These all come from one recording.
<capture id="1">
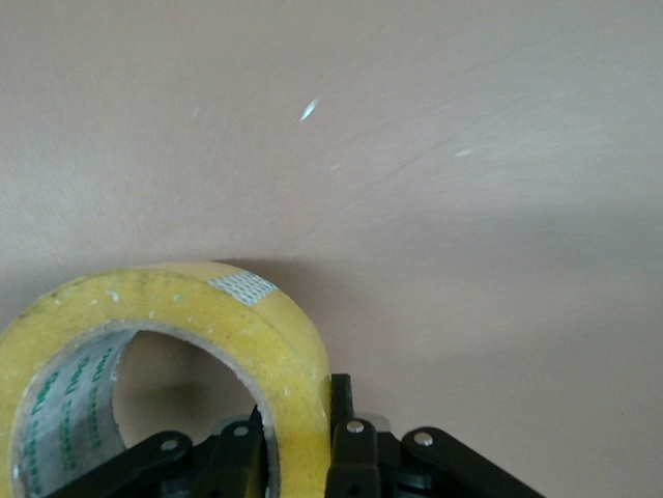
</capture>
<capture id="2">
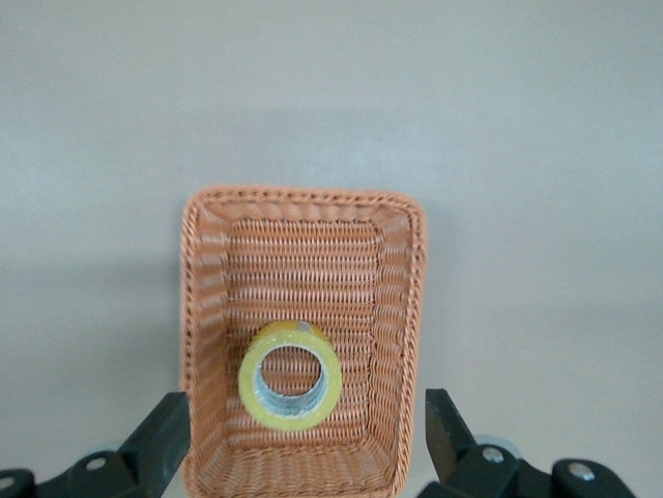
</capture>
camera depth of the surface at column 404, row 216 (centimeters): 40.9
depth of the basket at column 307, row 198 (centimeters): 40.7
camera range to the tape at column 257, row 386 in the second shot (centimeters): 43.5
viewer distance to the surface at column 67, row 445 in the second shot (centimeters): 46.0
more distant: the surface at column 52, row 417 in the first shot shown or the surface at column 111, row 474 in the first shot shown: surface at column 52, row 417 in the first shot shown
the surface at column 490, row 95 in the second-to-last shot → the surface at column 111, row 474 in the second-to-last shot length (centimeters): 19.3
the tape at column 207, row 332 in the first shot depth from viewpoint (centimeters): 11.0
